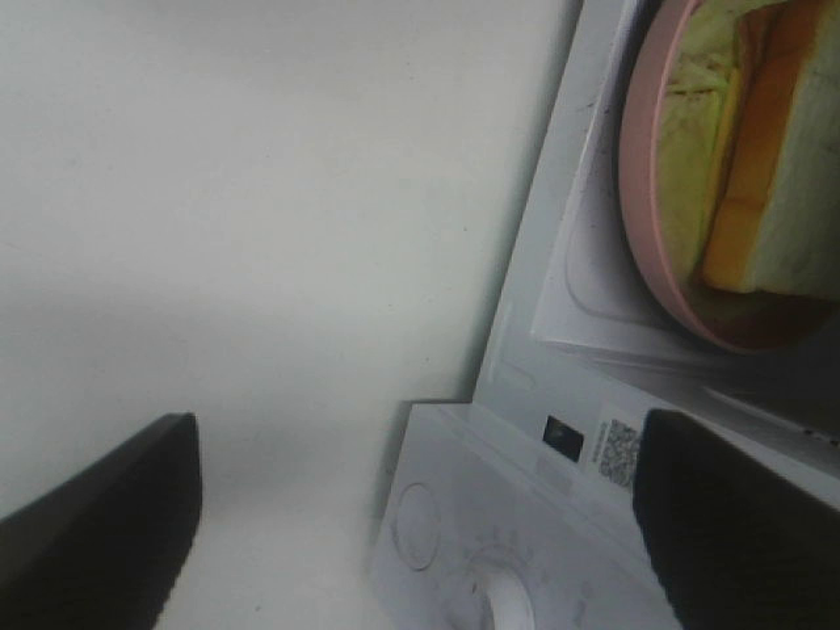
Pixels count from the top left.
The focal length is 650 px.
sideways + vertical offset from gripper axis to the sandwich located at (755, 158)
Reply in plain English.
You'd go 14.8 centimetres to the right and 2.3 centimetres up.
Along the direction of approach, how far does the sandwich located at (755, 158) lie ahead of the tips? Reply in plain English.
Roughly 18.2 centimetres ahead of the tips.
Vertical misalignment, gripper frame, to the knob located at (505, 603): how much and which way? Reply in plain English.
Looks like 11.1 centimetres down.
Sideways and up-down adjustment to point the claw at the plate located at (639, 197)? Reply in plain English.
You'd go 9.7 centimetres to the right and 0.9 centimetres up.
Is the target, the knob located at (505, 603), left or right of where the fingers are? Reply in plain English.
For the knob located at (505, 603), it's right.
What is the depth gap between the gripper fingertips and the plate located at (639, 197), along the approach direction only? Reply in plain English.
17.1 centimetres more.
